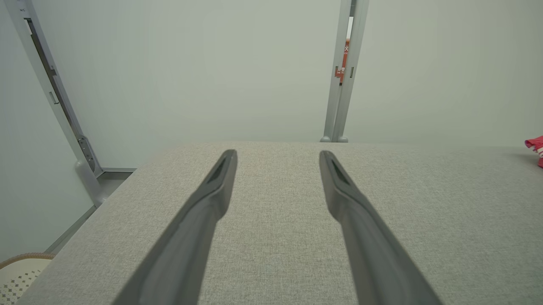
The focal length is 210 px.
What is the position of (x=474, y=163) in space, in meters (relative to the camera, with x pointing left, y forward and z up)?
(-0.422, 0.419, -0.040)

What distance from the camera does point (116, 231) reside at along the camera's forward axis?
27.9 cm

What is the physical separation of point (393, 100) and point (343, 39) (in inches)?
11.45

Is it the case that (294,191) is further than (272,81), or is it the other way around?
(272,81)

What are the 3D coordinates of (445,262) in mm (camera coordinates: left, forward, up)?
(-202, 231, -139)

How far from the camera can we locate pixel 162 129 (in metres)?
0.830

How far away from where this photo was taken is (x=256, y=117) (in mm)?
797

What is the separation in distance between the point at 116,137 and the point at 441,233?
107.4 centimetres

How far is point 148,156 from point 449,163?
1024mm

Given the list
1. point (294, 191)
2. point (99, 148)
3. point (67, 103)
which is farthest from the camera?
point (99, 148)

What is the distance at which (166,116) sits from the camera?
802mm

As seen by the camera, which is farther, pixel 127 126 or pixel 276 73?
pixel 127 126

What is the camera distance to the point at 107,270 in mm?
226

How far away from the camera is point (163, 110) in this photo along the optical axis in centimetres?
79.0

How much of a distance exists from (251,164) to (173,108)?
1.764 ft

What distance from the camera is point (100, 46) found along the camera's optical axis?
0.677m

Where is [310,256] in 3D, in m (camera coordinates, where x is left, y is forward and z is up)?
(-0.045, 0.241, -0.133)

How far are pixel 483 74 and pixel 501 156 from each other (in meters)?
0.425

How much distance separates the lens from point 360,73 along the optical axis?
2.327 feet

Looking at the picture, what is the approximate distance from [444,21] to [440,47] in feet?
0.252

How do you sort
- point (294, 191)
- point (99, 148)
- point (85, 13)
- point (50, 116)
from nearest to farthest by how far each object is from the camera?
point (294, 191) < point (50, 116) < point (85, 13) < point (99, 148)

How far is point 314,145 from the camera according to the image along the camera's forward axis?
48.3 centimetres

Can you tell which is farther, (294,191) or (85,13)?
(85,13)
